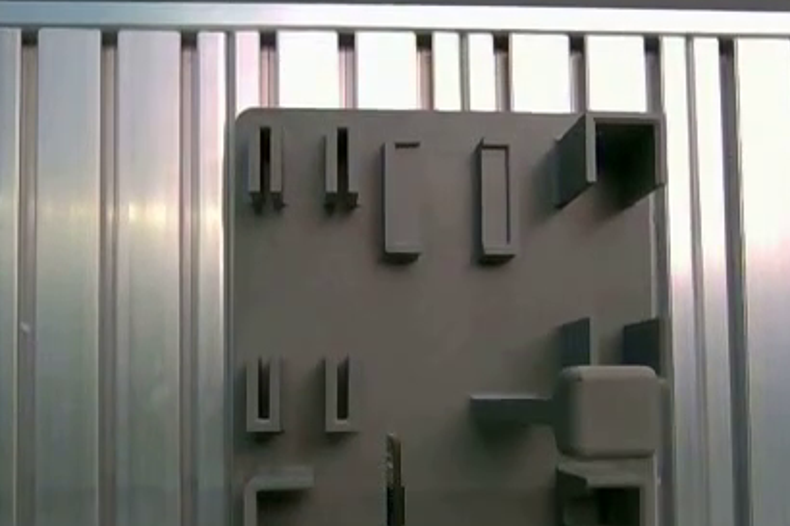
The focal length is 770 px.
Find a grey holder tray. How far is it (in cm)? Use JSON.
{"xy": [444, 272], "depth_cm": 37.5}
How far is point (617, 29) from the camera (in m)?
0.391
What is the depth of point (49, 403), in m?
0.370
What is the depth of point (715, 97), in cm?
39.3
